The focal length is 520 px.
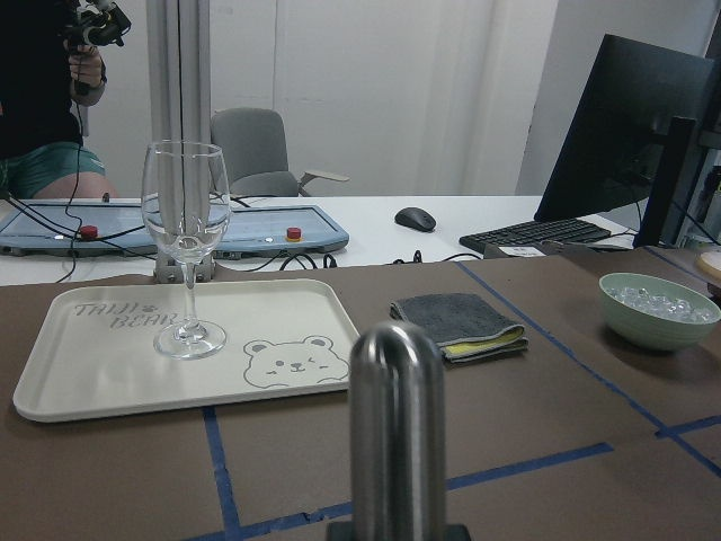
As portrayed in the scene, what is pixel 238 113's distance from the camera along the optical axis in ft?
6.579

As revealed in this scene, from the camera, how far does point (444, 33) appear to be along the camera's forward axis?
2.698 metres

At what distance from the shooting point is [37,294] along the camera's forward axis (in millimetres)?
591

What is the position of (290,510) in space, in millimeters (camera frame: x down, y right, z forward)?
(162, -49, 359)

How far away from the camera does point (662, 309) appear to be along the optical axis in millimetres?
630

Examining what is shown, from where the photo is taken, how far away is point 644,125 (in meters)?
1.017

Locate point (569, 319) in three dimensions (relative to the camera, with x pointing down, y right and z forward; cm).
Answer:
(5.9, 26.8, 67.4)

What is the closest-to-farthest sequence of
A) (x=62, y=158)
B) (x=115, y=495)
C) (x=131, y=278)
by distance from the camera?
(x=115, y=495) < (x=131, y=278) < (x=62, y=158)

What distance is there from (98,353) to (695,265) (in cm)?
94.5

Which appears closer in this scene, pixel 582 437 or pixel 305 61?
pixel 582 437

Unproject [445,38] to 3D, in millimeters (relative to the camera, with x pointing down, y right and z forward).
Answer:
(-1208, 435, 2696)

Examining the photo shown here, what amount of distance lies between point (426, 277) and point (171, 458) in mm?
447

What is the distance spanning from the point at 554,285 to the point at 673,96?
573 millimetres

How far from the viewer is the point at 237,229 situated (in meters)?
1.082

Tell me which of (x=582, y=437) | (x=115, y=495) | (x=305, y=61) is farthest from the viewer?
(x=305, y=61)

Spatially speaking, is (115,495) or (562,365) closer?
(115,495)

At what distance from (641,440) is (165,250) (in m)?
0.459

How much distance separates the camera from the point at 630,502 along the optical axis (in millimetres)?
398

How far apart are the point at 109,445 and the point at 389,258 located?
0.751 m

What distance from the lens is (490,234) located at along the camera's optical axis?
4.104ft

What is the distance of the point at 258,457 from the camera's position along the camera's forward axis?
401 millimetres

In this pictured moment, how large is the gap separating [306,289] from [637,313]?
38.7 cm
